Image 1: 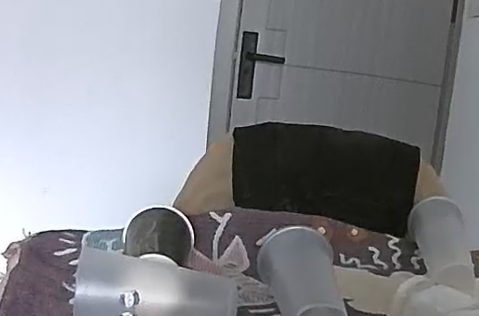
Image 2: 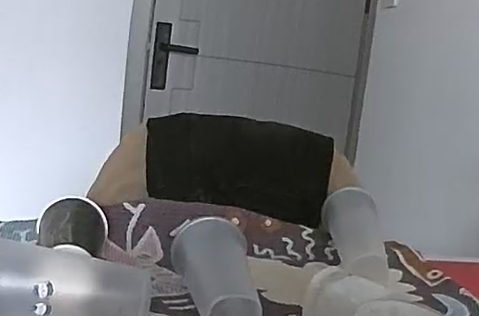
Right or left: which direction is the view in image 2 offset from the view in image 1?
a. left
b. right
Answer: b
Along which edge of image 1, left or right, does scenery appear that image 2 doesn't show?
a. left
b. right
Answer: a
